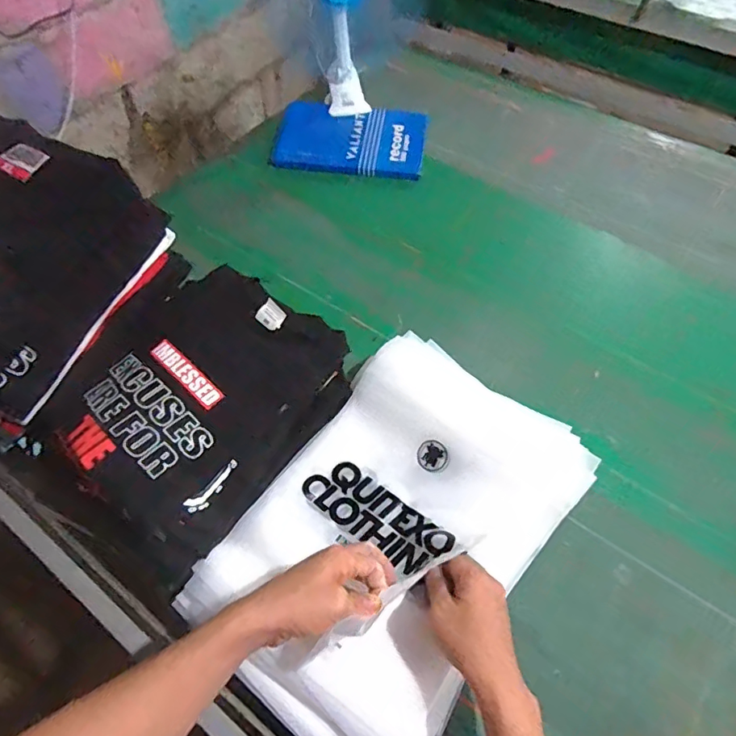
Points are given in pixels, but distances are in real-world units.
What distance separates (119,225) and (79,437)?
23.7cm

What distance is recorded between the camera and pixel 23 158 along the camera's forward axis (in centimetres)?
54.3

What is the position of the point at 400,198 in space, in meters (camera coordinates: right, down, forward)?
(0.063, -0.324, 0.967)

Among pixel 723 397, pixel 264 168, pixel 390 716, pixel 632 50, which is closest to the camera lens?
pixel 390 716

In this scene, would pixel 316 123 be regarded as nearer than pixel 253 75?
Yes

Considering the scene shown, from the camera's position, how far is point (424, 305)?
854 millimetres

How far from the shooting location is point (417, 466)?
0.597 m

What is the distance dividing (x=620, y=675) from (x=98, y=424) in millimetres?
603

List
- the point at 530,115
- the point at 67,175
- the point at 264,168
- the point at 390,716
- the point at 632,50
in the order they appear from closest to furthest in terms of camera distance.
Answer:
the point at 390,716, the point at 67,175, the point at 264,168, the point at 530,115, the point at 632,50

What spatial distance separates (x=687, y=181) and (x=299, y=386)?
3.004ft

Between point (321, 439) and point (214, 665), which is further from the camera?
point (321, 439)

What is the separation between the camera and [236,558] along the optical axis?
548mm

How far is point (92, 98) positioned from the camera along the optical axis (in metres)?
1.519

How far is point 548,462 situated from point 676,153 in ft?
2.845

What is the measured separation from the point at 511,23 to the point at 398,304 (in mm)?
1494

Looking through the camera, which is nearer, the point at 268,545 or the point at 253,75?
the point at 268,545

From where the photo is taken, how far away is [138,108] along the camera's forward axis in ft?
5.531

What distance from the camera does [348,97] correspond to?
1.068 metres

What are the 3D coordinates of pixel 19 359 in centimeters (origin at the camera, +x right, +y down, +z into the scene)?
(-37.8, -0.9, 54.8)

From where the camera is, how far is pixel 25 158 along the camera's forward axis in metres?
0.543

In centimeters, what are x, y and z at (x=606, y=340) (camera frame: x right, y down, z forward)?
(38.4, -4.4, 81.3)

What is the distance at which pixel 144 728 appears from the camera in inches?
14.52

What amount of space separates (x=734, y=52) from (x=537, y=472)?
1716 millimetres
